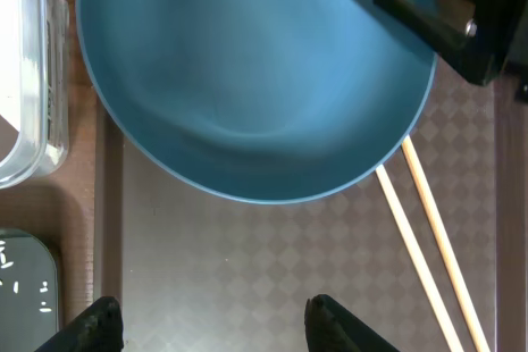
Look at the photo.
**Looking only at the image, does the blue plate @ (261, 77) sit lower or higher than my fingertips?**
higher

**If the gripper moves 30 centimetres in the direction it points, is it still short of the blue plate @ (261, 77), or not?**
no

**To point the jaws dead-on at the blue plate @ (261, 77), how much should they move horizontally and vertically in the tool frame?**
right by 3.1 centimetres and up by 2.8 centimetres

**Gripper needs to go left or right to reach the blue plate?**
right

